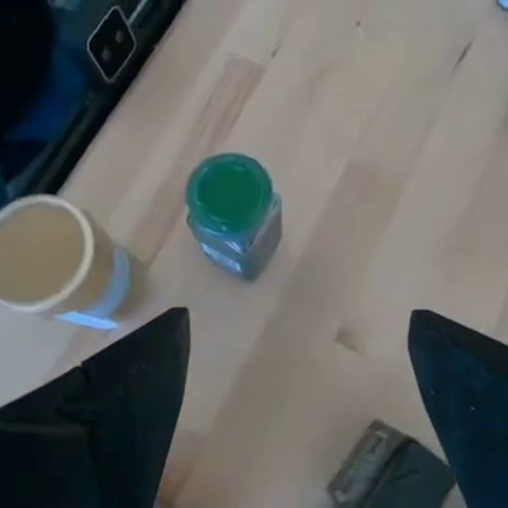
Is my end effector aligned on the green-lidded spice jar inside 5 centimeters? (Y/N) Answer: Y
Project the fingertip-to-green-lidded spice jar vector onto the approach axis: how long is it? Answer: 12.9 centimeters more.
